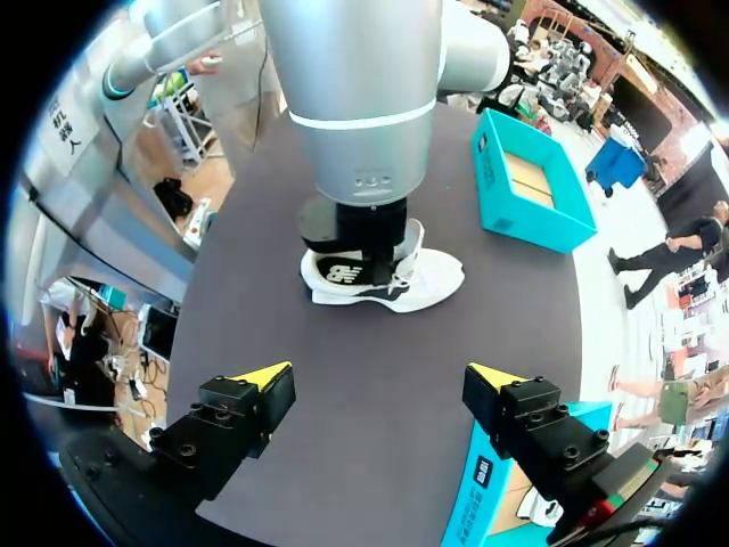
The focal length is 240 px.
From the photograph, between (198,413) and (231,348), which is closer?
(198,413)

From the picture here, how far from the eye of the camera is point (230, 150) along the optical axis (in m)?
0.74

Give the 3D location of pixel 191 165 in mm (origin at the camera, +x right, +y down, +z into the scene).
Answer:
(-1645, -998, 1428)

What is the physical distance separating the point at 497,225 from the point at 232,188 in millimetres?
662

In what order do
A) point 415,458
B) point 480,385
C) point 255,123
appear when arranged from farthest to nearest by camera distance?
point 255,123, point 415,458, point 480,385

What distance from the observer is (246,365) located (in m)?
0.38

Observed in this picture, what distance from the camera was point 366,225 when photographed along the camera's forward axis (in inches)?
8.54

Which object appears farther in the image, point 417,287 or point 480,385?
point 417,287

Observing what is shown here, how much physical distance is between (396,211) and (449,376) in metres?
0.34

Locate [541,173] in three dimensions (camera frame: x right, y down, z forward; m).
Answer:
(0.567, -0.374, 0.644)

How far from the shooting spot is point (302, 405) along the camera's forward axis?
0.37 metres

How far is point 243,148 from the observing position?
2.489 feet

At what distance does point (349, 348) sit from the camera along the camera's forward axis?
1.353 feet

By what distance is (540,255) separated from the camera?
1.725 feet

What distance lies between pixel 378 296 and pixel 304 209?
19.8 cm

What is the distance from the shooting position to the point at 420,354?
0.42 metres

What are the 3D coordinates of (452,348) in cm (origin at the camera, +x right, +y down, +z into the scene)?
(13.7, 12.9, 43.0)

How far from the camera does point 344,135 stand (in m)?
0.11

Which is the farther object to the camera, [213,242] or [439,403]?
[213,242]

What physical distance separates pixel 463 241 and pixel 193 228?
3.659ft

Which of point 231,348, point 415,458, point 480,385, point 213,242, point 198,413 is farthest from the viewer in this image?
point 213,242

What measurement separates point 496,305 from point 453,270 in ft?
0.47

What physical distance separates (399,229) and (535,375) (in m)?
0.46
